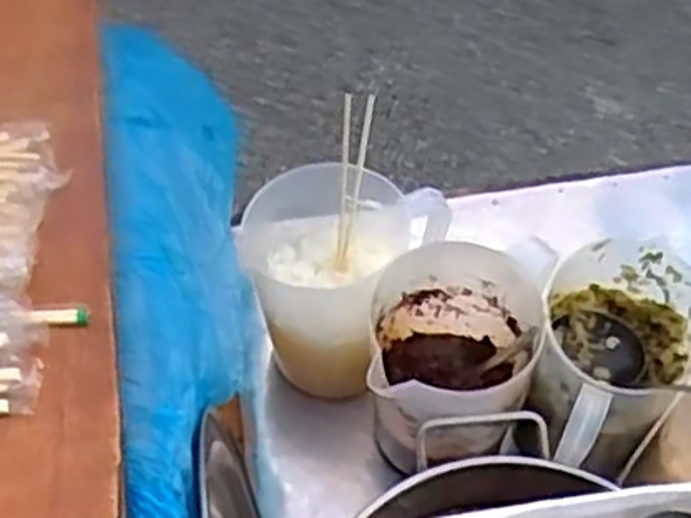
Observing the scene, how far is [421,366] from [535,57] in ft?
4.759

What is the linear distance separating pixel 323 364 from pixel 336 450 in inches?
3.65

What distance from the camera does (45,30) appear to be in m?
0.687

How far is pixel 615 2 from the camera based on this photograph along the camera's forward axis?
2309 mm

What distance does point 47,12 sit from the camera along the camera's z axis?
2.253 feet

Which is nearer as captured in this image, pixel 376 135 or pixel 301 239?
pixel 301 239

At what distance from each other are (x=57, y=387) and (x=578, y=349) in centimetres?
44.2

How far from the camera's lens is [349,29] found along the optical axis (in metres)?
2.208

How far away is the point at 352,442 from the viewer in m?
0.894

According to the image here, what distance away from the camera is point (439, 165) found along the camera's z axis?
6.349 feet

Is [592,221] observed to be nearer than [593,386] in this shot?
No

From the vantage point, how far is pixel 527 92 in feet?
6.770

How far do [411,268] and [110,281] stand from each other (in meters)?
0.279

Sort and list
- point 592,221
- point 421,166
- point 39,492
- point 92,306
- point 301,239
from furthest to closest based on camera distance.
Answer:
point 421,166 → point 592,221 → point 301,239 → point 92,306 → point 39,492

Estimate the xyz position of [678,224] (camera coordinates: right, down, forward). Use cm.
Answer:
(37.6, -3.8, 108.8)

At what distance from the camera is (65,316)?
0.581 metres

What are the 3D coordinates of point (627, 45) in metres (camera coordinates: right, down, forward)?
(0.641, -0.486, 2.194)

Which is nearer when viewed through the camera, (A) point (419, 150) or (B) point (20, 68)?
(B) point (20, 68)

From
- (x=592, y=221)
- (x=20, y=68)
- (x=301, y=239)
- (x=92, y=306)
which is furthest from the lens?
(x=592, y=221)

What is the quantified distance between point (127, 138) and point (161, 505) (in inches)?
10.90

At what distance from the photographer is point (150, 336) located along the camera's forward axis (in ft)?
1.966

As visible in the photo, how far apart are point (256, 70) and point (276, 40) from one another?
0.112 meters

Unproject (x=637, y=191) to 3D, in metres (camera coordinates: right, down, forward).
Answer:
(0.330, -0.076, 1.091)
